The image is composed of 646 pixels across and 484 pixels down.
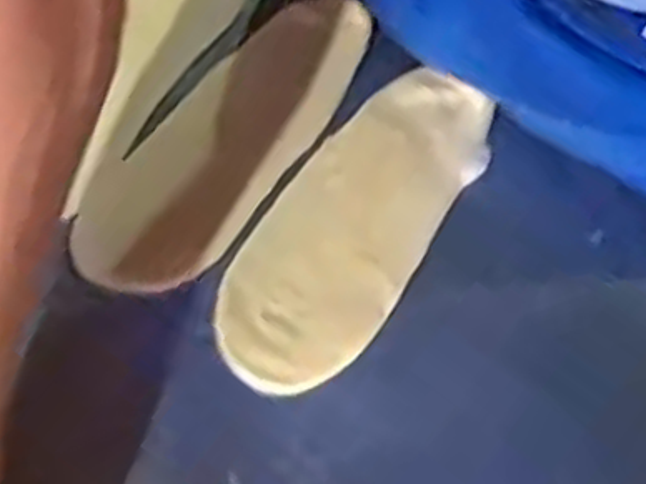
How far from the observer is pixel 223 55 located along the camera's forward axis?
54.9 cm

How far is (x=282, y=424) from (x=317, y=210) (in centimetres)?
10.5

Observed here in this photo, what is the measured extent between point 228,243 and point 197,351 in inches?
2.20

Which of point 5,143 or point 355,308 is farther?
point 355,308

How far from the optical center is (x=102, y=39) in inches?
14.42

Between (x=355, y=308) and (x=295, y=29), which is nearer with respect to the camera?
(x=355, y=308)

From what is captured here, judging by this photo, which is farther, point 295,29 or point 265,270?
point 295,29

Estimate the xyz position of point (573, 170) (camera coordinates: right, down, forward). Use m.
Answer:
(0.125, -0.036, 0.535)

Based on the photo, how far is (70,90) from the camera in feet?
1.176

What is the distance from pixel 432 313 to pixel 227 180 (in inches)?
4.61

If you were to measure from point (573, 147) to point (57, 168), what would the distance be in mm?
274

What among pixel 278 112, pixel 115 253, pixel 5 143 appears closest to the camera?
pixel 5 143

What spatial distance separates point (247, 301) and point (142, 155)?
0.094 meters

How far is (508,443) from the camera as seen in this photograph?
1.622 ft

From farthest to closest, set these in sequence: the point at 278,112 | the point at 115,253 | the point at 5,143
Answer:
the point at 278,112 > the point at 115,253 > the point at 5,143

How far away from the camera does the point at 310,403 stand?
1.569 feet

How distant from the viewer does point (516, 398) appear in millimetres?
503

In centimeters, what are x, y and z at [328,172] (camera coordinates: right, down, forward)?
(0.3, -3.4, 51.7)

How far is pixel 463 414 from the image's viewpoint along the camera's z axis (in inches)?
19.49

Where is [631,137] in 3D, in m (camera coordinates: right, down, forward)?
(0.140, -0.048, 0.489)

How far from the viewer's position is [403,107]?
1.789 feet

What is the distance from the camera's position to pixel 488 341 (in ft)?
1.666

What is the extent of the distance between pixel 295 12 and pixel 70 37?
0.226 meters
